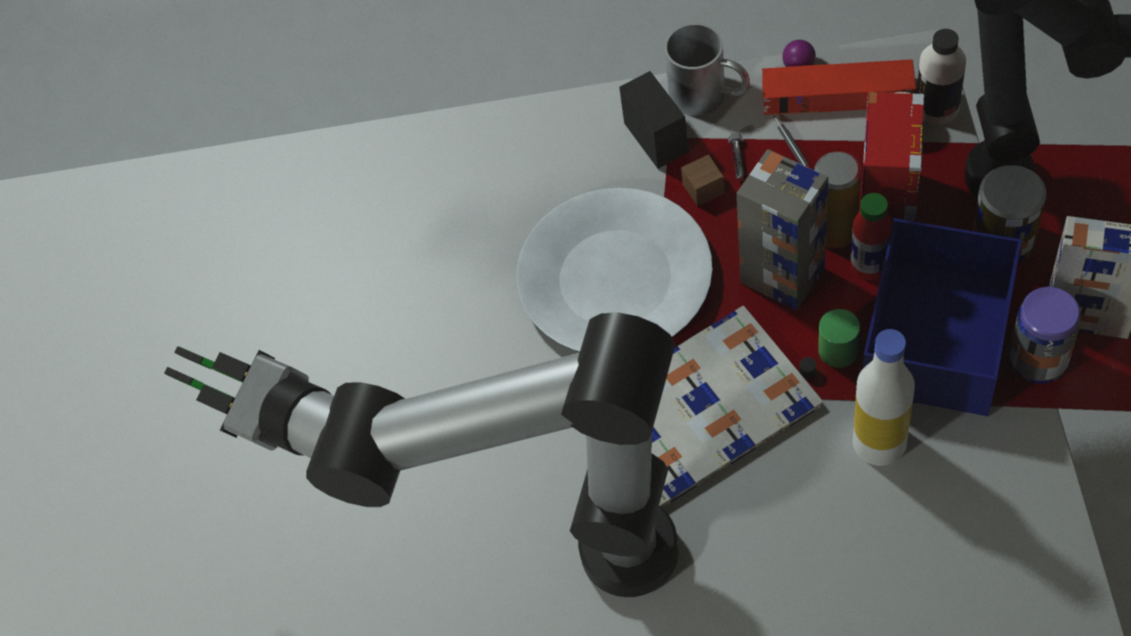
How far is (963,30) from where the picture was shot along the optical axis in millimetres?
3246

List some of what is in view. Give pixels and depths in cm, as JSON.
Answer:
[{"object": "ball", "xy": [799, 53], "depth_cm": 219.0}, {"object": "box", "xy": [653, 119], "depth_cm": 211.5}]

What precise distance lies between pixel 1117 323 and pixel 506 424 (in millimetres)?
791

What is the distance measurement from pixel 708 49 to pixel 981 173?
37.8 centimetres

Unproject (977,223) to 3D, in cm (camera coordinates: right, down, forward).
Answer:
(47.8, -11.0, 201.8)

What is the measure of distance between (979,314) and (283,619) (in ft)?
2.85

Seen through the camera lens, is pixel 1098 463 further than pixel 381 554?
Yes

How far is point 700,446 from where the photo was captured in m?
1.96

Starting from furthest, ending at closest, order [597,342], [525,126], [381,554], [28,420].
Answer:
[525,126] > [28,420] > [381,554] > [597,342]

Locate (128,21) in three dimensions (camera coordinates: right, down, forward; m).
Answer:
(-0.878, -0.596, 3.484)

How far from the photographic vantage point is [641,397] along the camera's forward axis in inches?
59.55

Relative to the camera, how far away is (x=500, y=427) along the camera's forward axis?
1.56m

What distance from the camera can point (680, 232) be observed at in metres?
2.10

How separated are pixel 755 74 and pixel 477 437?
2.776 ft

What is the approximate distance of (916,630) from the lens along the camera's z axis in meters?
1.84

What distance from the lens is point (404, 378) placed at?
2.06 m

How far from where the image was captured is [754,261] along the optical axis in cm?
201.3

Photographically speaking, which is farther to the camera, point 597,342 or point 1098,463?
point 1098,463
